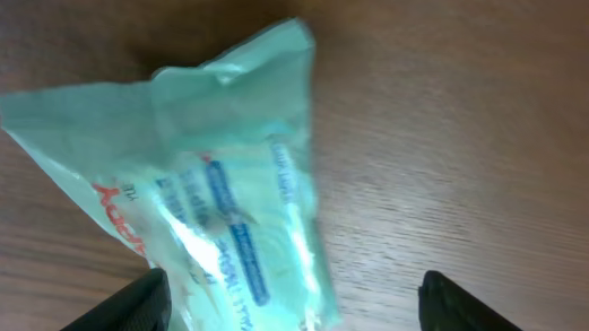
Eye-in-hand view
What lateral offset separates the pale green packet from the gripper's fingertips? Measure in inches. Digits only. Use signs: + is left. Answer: +1.3
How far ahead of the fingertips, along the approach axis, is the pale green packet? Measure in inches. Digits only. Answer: 0.8
